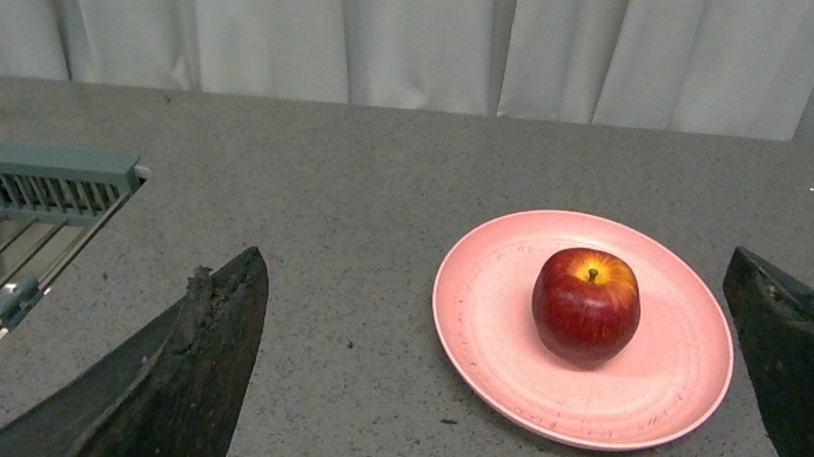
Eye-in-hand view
Input: Where does the apple at <587, 303> sit, left or right, with respect to the gripper? Reply in plain English.
Output: Easy: right.
Input: How far is the fingertip position from the plate at <482, 322>? Measure in millimetres. Reply in plain English.
Output: 351 millimeters away.
Input: What distance along the pointing axis separates the jaws from the apple at <587, 303>? Measure in millimetres. Reply in plain English.
Output: The apple at <587, 303>: 196 millimeters.
